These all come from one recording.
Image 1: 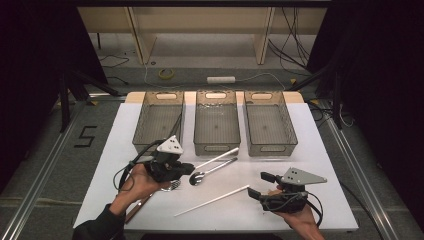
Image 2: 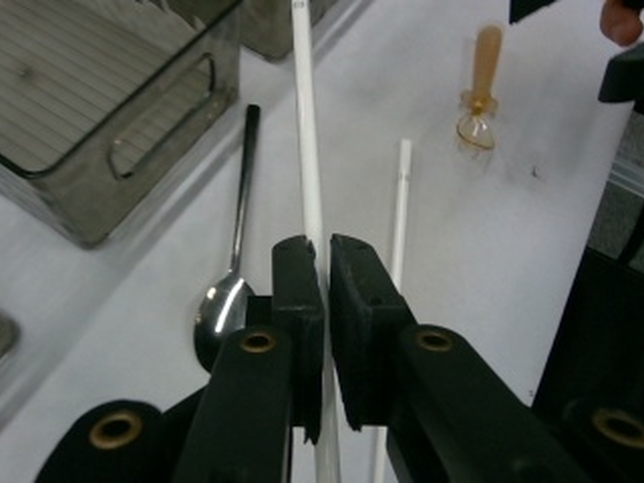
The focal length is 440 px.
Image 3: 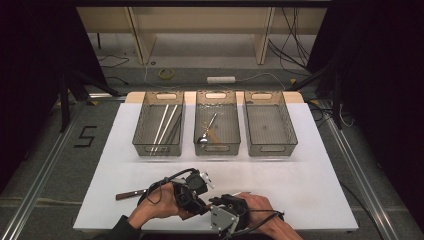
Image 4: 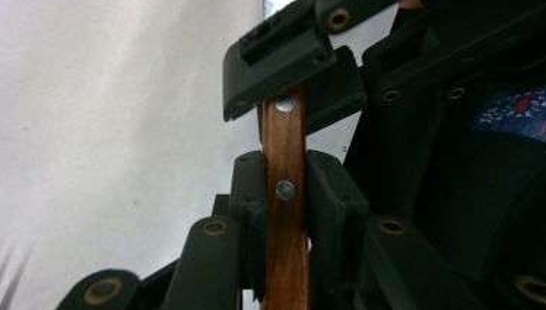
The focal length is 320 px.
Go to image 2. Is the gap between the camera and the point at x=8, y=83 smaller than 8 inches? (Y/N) N
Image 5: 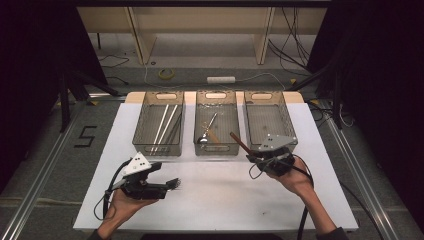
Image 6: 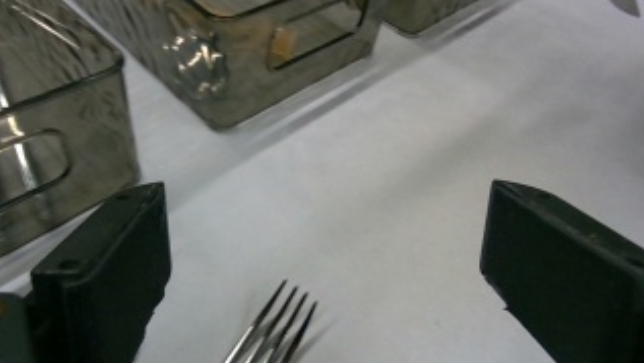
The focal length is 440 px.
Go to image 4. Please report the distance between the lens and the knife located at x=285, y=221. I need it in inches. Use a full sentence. From the look of it, the knife located at x=285, y=221 is 3.5 inches from the camera.
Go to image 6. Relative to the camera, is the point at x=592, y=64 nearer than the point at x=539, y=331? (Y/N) N
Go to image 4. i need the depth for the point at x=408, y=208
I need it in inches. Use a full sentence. From the lens, the point at x=408, y=208 is about 8.7 inches away.
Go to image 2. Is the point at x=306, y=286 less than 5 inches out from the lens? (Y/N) Y
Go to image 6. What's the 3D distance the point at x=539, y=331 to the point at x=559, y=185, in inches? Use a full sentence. The vector from the point at x=539, y=331 to the point at x=559, y=185 has a length of 8.8 inches.
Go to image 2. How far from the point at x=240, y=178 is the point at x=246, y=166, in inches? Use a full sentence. As the crow flies, the point at x=246, y=166 to the point at x=240, y=178 is 0.3 inches.
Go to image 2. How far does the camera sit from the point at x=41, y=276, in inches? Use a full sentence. In camera coordinates, the point at x=41, y=276 has a depth of 8.9 inches.
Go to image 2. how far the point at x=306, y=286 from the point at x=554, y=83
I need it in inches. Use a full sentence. Taking depth into account, the point at x=306, y=286 and the point at x=554, y=83 are 13.9 inches apart.
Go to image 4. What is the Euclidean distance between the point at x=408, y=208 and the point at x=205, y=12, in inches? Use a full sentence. Measured point to point, the point at x=408, y=208 and the point at x=205, y=12 are 7.0 inches apart.
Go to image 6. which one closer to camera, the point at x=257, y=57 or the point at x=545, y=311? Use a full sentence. Looking at the point at x=257, y=57 and the point at x=545, y=311, what sits nearer the lens is the point at x=545, y=311.
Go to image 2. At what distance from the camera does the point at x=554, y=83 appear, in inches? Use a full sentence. The depth of the point at x=554, y=83 is 14.0 inches.
